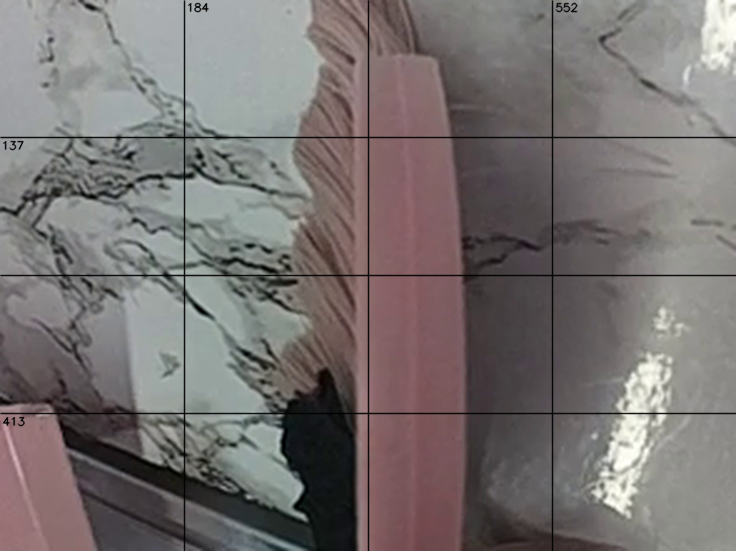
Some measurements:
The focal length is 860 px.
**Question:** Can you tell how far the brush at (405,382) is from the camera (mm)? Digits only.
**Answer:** 79

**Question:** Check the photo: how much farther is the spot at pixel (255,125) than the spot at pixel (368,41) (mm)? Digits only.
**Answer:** 24

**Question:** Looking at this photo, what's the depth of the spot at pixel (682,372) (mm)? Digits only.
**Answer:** 151

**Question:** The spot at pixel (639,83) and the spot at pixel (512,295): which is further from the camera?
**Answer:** spot at pixel (512,295)

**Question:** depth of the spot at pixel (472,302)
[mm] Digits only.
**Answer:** 167

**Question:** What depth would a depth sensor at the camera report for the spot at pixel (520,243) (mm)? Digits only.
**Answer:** 157

